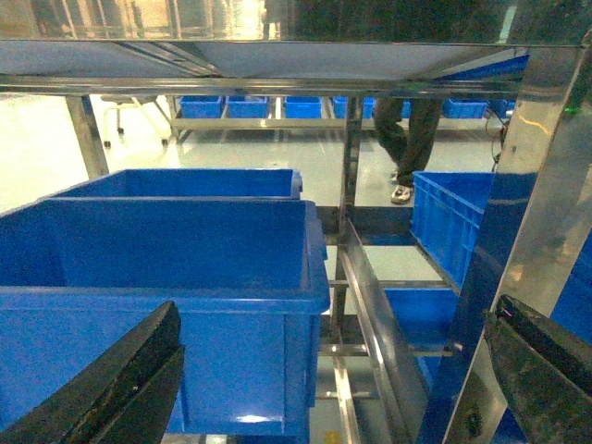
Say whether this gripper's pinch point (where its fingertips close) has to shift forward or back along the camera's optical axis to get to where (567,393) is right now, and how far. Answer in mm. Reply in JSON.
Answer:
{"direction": "back", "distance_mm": 30}

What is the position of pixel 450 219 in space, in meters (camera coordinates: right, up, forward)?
(0.297, 0.022, 0.753)

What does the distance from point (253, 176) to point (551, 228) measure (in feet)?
2.765

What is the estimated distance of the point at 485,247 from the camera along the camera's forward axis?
0.219 meters

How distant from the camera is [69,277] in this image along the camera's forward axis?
663 mm

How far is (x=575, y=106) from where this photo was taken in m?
0.158

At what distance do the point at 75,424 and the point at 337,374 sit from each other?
1108 millimetres

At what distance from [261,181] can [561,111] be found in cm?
85.1

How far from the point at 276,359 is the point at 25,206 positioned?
1.672 ft

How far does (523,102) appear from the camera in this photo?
0.586 feet

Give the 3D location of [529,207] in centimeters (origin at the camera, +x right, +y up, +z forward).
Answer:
(11.2, 1.1, 18.4)

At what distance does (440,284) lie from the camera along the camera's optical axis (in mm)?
816

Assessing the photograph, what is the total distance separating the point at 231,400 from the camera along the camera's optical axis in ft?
1.207

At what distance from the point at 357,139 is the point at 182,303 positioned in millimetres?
697

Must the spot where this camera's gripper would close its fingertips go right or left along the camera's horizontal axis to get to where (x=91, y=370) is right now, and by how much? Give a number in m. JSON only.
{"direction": "left", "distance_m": 0.052}

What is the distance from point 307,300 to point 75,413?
255 millimetres

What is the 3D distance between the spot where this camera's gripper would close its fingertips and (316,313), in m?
0.222

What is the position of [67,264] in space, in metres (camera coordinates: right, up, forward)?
(-0.418, -0.060, 0.658)

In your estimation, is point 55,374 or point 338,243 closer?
point 55,374

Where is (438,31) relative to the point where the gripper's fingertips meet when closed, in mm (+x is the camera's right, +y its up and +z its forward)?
(43, 99, 42)

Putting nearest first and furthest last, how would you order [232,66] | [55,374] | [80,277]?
1. [232,66]
2. [55,374]
3. [80,277]

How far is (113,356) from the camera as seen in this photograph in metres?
0.078

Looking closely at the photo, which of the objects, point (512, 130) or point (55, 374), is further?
point (55, 374)

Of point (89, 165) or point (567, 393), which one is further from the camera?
point (89, 165)

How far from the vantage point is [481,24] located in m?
0.141

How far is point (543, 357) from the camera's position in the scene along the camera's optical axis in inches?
3.08

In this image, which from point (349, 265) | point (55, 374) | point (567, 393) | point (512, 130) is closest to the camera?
point (567, 393)
